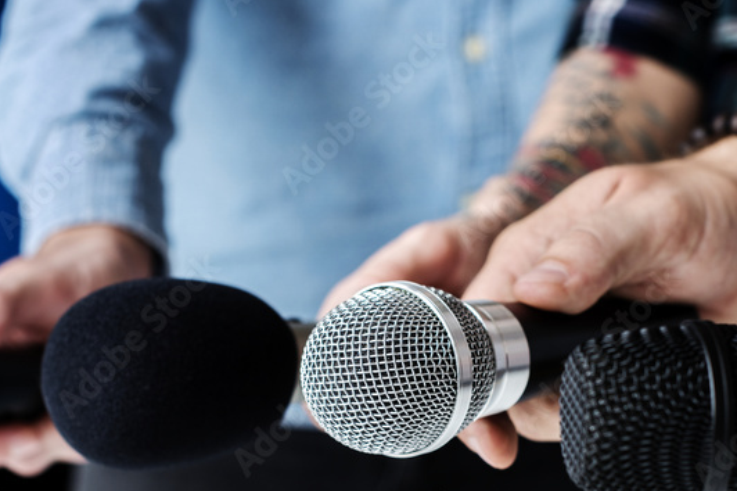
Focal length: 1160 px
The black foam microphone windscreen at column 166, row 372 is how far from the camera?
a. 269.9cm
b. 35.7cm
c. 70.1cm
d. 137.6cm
b
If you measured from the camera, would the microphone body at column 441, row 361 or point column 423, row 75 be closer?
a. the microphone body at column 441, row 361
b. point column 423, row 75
a
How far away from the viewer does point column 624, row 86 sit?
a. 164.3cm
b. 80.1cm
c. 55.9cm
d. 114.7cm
c
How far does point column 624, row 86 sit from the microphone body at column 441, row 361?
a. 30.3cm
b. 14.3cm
a
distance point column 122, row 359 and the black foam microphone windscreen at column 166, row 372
1.4cm
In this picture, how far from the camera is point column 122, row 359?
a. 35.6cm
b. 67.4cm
a
